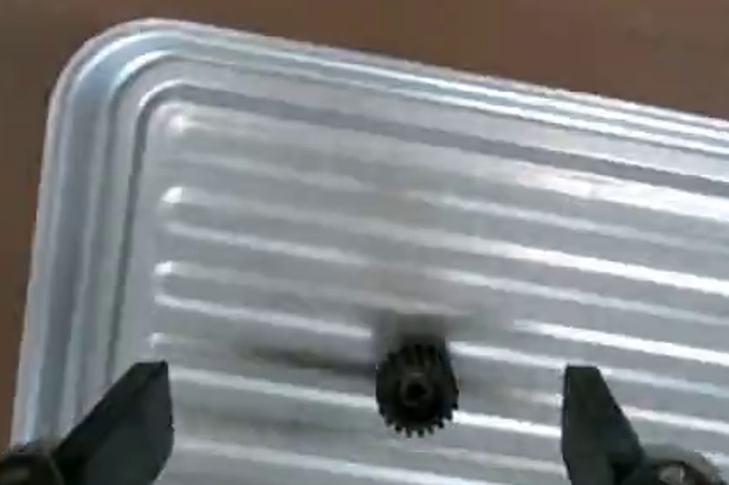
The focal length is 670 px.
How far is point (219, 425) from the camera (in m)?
0.185
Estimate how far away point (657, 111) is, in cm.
16.9
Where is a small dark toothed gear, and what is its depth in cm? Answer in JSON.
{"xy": [416, 385], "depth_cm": 17.6}
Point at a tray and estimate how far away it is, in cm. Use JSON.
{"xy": [258, 203], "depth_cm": 17.7}
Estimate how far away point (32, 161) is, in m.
0.179
